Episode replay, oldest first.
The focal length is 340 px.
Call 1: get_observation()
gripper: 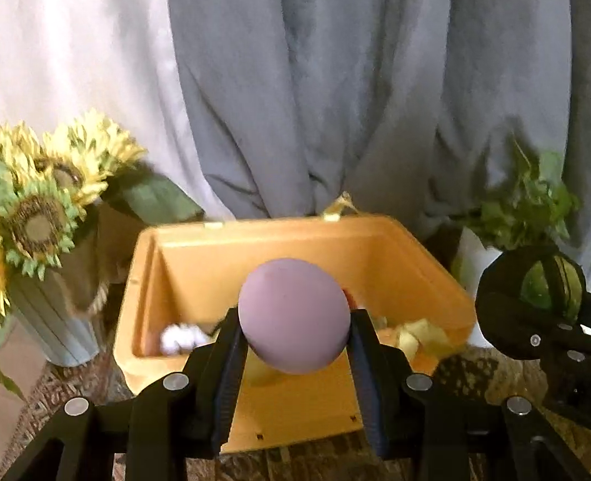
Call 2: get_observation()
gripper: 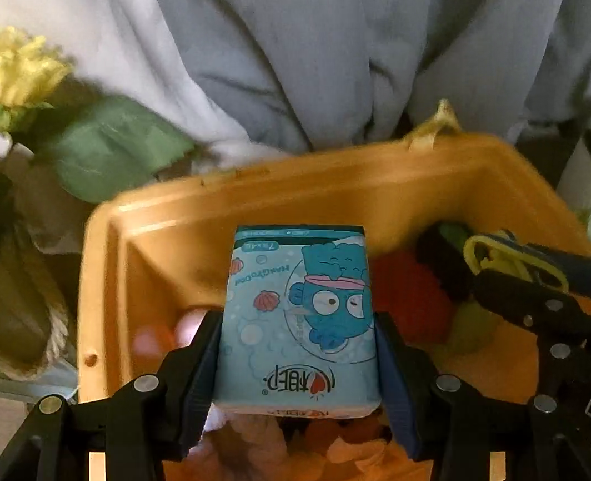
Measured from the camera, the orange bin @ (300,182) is 7.7 inches away.
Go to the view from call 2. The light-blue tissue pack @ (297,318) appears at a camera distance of 4.3 inches.
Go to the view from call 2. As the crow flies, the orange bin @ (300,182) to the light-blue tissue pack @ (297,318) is 4.2 inches.
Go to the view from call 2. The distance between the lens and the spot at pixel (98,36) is 6.7 inches.
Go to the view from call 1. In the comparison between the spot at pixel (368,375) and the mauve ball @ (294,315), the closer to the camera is the spot at pixel (368,375).
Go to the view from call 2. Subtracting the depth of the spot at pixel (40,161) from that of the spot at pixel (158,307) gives 1.9 inches.
